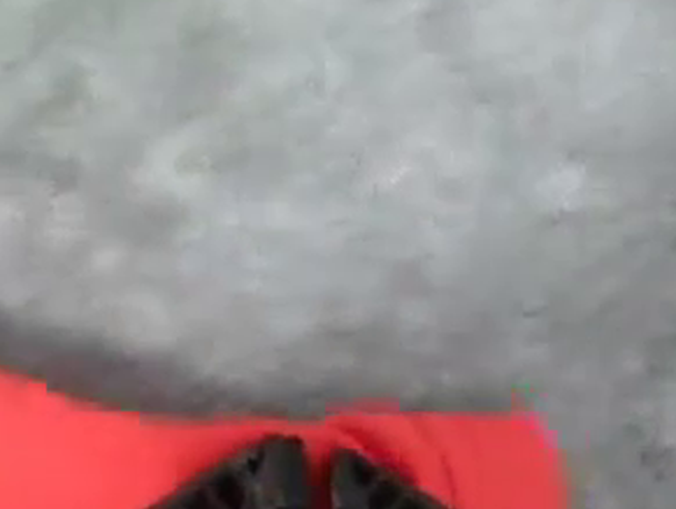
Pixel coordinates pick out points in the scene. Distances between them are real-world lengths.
The distance from the spot at (231, 349) to the spot at (414, 498) is one inch.
Measured from the camera, the spot at (272, 321) is five inches away.
The spot at (300, 126) and the spot at (272, 321) sit about one inch from each other.
In this image, the depth of the spot at (300, 126) is roughly five inches.
In camera coordinates, the spot at (147, 414) has a depth of five inches.
